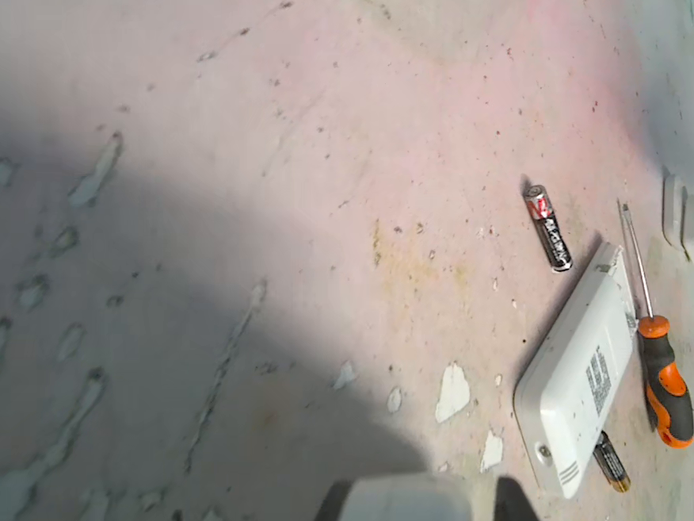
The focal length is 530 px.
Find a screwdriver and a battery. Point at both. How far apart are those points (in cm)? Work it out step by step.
Screwdriver: pixel (666, 390), depth ≈ 34.4 cm
Battery: pixel (539, 204), depth ≈ 24.5 cm
Offset in the image plane ≈ 15.4 cm
Depth offset = 34.4 − 24.5 = 9.9 cm
Total distance = √(offset in the image plane² + depth offset²) = √(15.4² + 9.9²) = 18.3 cm
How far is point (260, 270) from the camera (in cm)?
13.6
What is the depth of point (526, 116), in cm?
25.8
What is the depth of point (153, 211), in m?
0.116
